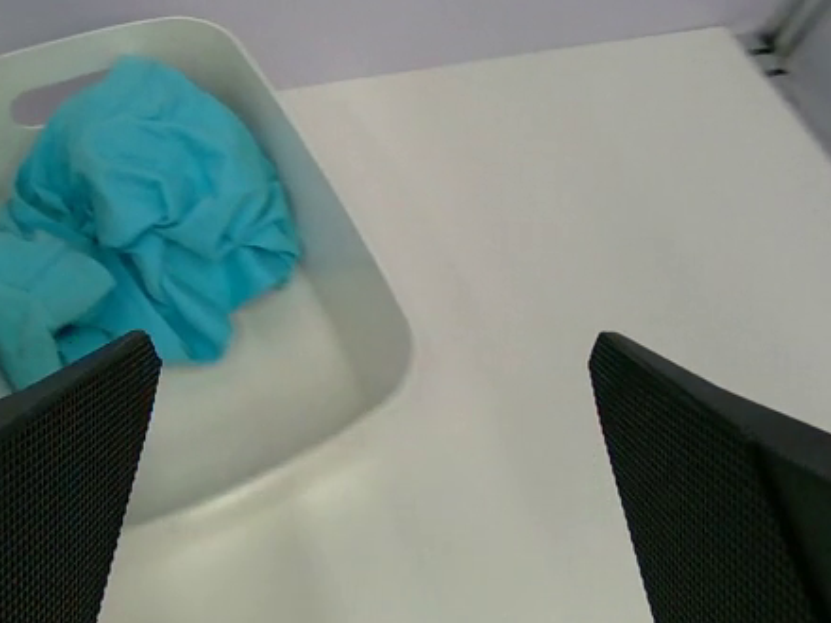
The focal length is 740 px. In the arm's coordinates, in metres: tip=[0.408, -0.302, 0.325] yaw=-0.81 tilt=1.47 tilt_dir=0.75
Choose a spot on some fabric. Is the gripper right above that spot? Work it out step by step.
Fabric: at (144, 219)
Going straight down, the gripper lands at: (296, 608)
Error right in the picture ≈ -0.104 m
Error up in the picture ≈ 0.183 m
Picture right, in the arm's axes = (cos(yaw), sin(yaw)) = (cos(-0.81), sin(-0.81)) = (0.689, -0.724)
Picture up, in the arm's axes = (-sin(yaw), cos(yaw)) = (0.724, 0.689)
Move = error right × picture right + error up × picture up = -0.104 × (0.689, -0.724) + 0.183 × (0.724, 0.689) = (0.061, 0.201) m
Goal = tip + move = (0.408, -0.302) + (0.061, 0.201) = (0.469, -0.101) m
Length of the move = √(0.061² + 0.201²) = 0.210 m
Lined up (within 0.02 m)? 0.210 ≥ 0.02, so no
